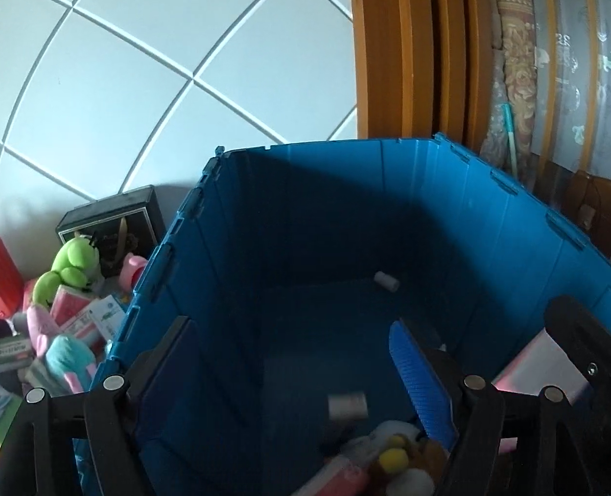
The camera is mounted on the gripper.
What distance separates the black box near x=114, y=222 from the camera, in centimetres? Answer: 61
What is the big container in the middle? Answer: A blue plastic crate
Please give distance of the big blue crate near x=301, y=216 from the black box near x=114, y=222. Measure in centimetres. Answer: 45
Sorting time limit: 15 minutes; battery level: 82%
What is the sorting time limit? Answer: The sorting time limit is 15 minutes.
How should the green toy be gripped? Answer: Close the jaws gently around its body, since it looks soft and may squash.
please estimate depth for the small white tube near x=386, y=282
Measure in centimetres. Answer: 59
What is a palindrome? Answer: It is a word or phrase that reads the same forwards and backwards.
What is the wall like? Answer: Pale with diagonal tile lines
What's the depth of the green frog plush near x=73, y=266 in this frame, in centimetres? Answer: 50
